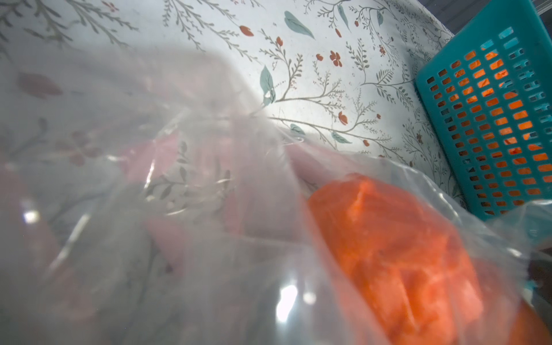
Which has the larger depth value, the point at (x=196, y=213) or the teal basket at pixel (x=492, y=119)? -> the teal basket at pixel (x=492, y=119)
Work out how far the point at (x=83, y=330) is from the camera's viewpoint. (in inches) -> 2.5 in
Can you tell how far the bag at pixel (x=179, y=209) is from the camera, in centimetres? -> 8.7 cm
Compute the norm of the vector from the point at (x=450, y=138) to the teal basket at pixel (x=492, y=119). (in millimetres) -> 41 mm
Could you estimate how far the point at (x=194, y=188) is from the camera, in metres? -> 0.092 m
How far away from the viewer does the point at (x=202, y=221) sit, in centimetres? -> 9.0 cm
